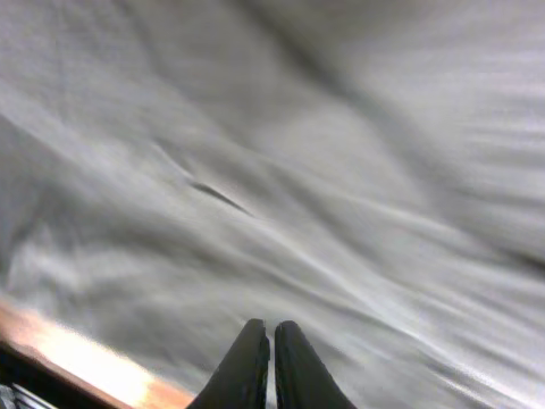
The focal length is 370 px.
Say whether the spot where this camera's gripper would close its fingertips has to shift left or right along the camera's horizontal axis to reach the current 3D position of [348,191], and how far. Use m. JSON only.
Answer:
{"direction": "right", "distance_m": 0.029}

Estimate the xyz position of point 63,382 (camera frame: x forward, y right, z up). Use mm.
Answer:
(328, -189, -160)

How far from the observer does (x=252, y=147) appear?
148 millimetres

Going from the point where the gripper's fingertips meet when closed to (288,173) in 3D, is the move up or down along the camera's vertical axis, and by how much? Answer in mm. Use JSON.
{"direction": "up", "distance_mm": 47}

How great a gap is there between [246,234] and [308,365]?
10.5cm

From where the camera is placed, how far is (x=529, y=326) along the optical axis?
5.37 inches

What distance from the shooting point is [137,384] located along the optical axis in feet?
0.91

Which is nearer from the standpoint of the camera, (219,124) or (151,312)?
(219,124)

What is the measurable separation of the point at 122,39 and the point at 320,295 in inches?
5.45

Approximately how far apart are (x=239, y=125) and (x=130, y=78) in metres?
0.05

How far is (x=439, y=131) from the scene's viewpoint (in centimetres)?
11.9

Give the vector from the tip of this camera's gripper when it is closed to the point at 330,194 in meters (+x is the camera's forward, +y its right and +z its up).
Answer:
(0.049, 0.024, 0.038)

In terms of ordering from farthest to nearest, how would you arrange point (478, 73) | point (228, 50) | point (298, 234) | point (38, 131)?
point (38, 131), point (298, 234), point (228, 50), point (478, 73)

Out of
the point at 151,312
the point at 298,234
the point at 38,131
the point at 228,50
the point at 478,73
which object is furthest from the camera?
the point at 151,312

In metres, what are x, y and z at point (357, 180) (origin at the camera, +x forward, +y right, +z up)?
(0.137, 0.031, 0.009)

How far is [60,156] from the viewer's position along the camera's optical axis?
195 millimetres

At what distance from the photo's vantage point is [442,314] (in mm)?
148

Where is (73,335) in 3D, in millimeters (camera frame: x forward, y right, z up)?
(282, -154, -101)

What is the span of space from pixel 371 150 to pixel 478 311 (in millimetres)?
76

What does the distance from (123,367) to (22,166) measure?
0.16m

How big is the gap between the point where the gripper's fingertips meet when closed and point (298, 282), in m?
0.08

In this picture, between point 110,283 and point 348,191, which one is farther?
point 110,283

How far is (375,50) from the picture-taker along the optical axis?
115 millimetres

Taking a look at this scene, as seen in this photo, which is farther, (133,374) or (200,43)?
(133,374)

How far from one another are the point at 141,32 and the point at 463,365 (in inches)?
7.48

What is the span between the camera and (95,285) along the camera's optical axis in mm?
237

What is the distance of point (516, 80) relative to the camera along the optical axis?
0.10 meters
